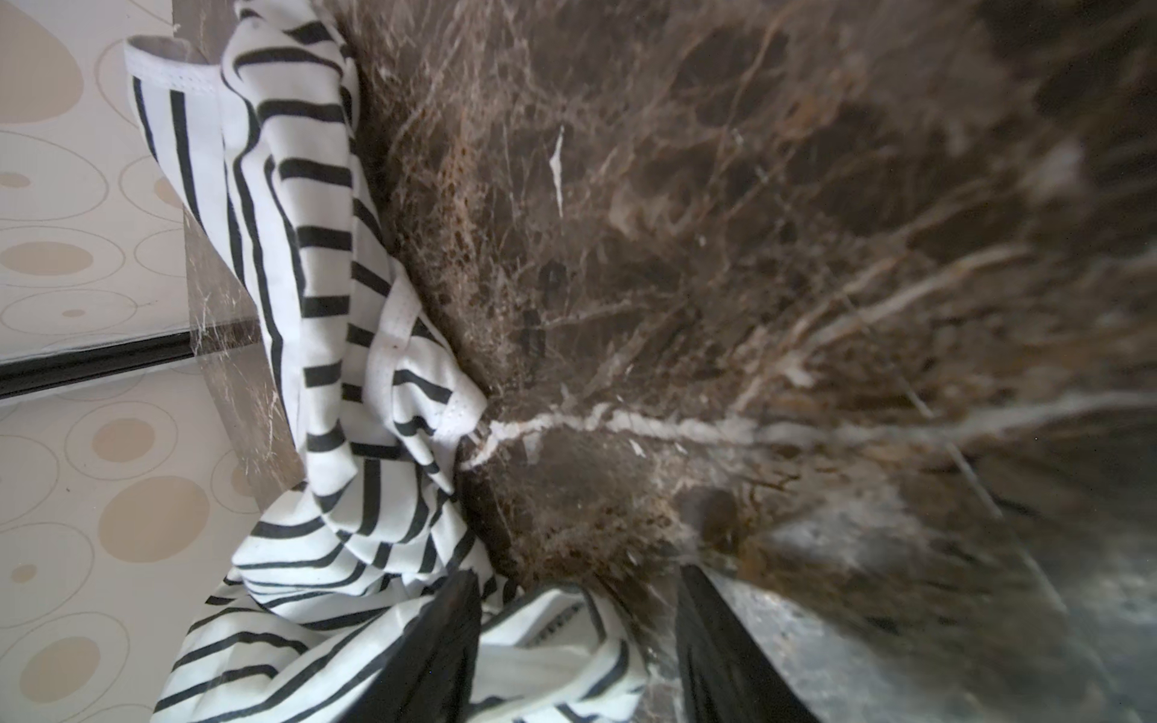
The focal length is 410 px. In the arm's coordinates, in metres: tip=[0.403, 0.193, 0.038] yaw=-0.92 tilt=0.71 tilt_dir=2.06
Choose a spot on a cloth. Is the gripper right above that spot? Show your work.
Cloth: at (347, 555)
Spot straight below the gripper: (636, 530)
Gap right in the picture ≈ -0.106 m
Gap up in the picture ≈ -0.045 m
Picture right, in the arm's axes = (cos(yaw), sin(yaw)) = (cos(-0.92), sin(-0.92)) = (0.606, -0.796)
Picture up, in the arm's axes = (-sin(yaw), cos(yaw)) = (0.796, 0.606)
Move = gap right × picture right + gap up × picture up = -0.106 × (0.606, -0.796) + (-0.045) × (0.796, 0.606) = (-0.100, 0.057) m
Goal = tip + move = (0.403, 0.193) + (-0.100, 0.057) = (0.303, 0.250) m
Length of the move = √((-0.100)² + 0.057²) = 0.115 m
Lined up (within 0.02 m)? 0.115 ≥ 0.02, so no
